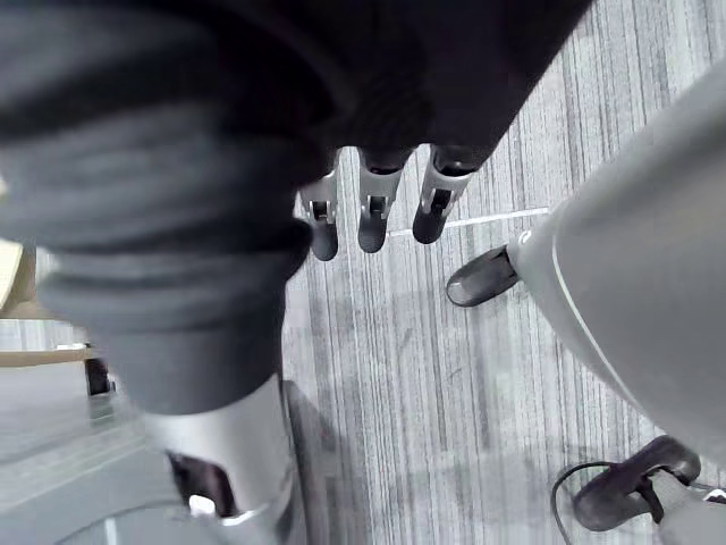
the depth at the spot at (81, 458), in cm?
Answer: ~44.6 centimetres
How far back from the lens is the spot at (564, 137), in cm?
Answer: ~50.8 centimetres
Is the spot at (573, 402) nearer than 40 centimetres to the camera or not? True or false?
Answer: false
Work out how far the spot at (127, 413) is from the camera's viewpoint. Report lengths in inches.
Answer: ~23.9 inches
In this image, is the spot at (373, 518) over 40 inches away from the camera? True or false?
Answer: false
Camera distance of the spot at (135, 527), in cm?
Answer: ~36.4 centimetres
